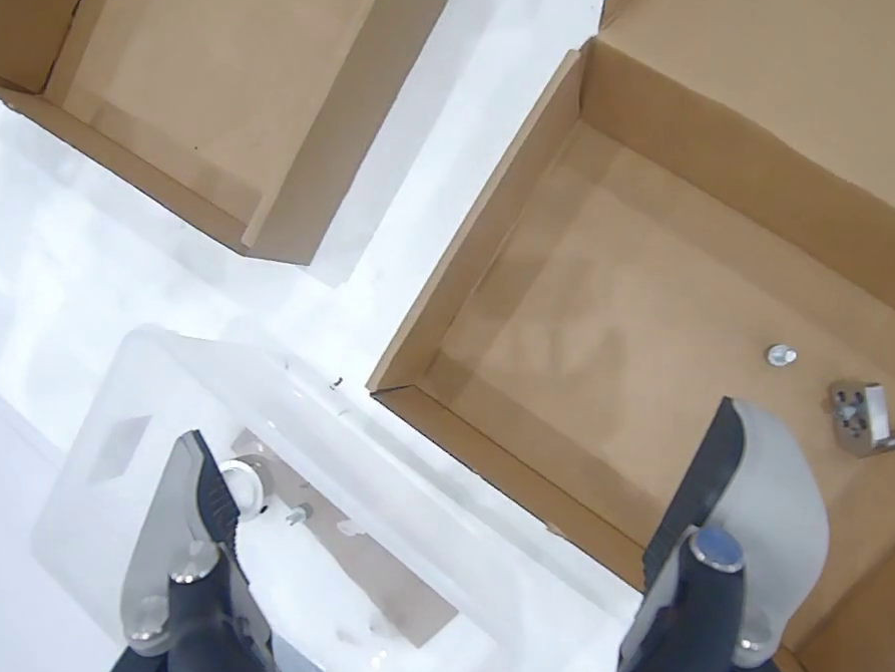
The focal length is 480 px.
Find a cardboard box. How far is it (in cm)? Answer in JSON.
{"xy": [631, 280], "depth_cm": 29.9}
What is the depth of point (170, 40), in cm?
35.8
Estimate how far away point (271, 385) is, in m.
0.328
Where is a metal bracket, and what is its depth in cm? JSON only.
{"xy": [863, 416], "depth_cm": 25.9}
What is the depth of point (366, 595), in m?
0.367
